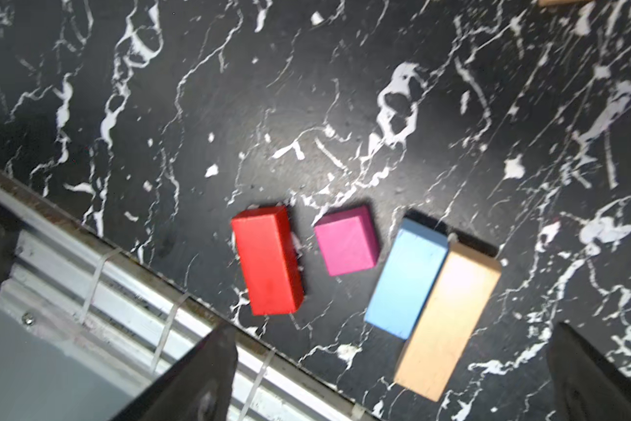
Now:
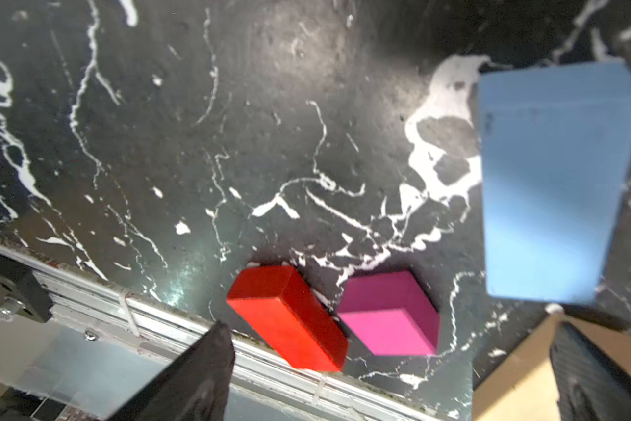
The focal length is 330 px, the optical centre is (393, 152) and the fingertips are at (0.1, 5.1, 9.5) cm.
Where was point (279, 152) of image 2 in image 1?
[308, 109]
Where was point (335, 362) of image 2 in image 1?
[294, 308]
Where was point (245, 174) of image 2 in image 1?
[281, 123]
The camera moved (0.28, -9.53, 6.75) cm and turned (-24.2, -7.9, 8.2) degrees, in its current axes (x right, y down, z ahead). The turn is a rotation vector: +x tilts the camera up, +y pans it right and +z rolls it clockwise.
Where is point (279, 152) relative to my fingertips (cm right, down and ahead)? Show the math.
In image 1: (308, 109)
Lens distortion: small
Without the rotation = (308, 109) rotated by (24.2, 7.9, -8.2) degrees = (330, -35)
Parallax in y = -35 - 152 = -187 px
Pixels from centre = -35 - 152 = -187 px
Depth = (focal length * move down - pixels from centre * move ahead) / parallax = (330 * (-9.53) - (-187) * 6.75) / (-187) = (-3144.9 - (-1262.25)) / (-187) = -1882.65 / (-187) = 10.1 cm
Right of the camera = (x - centre x) * depth / focal length = (279 - 393) * 10.1 / 330 = -3.5 cm
Down from the camera = (y - centre y) * depth / focal length = (152 - 152) * 10.1 / 330 = 0.0 cm
From the fingertips = (right, down, depth) - fingertips = (-3.5, 0.0, 10.1) - (0.1, 5.1, 9.5) = (-3.6, -5.1, 0.6) cm
Between the fingers? no
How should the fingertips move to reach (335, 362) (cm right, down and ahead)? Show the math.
In image 1: (294, 308)
Lens distortion: small
Without the rotation = (294, 308) rotated by (24.2, 7.9, -8.2) degrees = (361, 164)
Parallax in y = 164 - 362 = -198 px
Pixels from centre = 164 - 152 = 12 px
Depth = (focal length * move down - pixels from centre * move ahead) / parallax = (330 * (-9.53) - 12 * 6.75) / (-198) = (-3144.9 - 81) / (-198) = -3225.9 / (-198) = 16.3 cm
Right of the camera: about -2.9 cm
Down from the camera: about 9.6 cm
From the fingertips = (right, down, depth) - fingertips = (-2.9, 9.6, 16.3) - (0.1, 5.1, 9.5) = (-3.0, 4.5, 6.8) cm
Between the fingers? no
